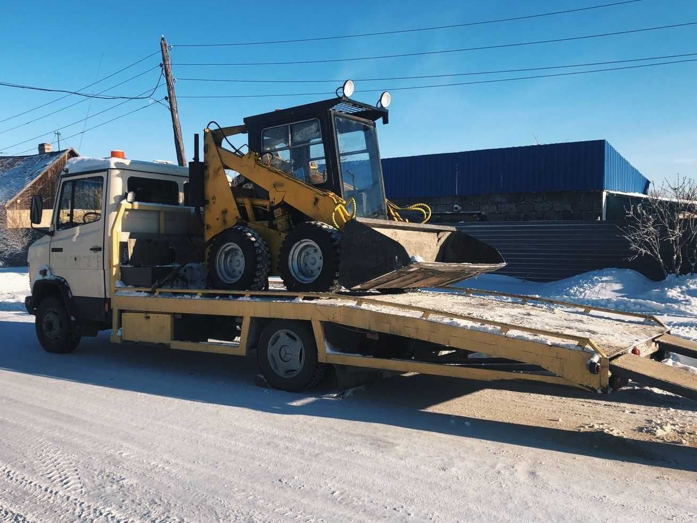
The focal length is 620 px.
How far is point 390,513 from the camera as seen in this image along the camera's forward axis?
3709mm

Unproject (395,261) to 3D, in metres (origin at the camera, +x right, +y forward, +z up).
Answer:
(0.46, 6.17, 0.00)

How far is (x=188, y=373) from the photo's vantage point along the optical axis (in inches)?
312

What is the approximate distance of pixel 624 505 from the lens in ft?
12.5

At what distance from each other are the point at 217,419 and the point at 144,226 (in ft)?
13.2

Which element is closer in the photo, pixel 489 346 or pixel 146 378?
pixel 489 346

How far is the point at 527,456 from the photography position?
4728mm

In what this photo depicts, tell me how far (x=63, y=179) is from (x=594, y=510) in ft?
27.1

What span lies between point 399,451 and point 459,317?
1333 millimetres

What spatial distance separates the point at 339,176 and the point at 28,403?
4170 millimetres

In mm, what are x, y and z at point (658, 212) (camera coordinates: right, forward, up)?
(8212, 16472, 1299)

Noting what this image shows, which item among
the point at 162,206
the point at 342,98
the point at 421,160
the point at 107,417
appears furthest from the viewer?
the point at 421,160

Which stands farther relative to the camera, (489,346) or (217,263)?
(217,263)

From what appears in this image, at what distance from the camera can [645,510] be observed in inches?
147

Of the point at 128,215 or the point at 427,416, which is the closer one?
the point at 427,416

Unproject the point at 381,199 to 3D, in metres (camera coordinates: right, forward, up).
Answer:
(0.44, 8.35, 0.83)

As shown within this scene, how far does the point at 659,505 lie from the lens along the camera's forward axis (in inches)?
150

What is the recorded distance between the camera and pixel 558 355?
4811 mm

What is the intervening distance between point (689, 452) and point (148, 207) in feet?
23.5

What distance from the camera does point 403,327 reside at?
573 cm

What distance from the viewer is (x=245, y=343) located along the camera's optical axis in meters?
6.92

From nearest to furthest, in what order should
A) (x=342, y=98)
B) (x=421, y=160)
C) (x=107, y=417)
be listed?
(x=107, y=417), (x=342, y=98), (x=421, y=160)

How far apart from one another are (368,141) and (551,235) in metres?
11.2
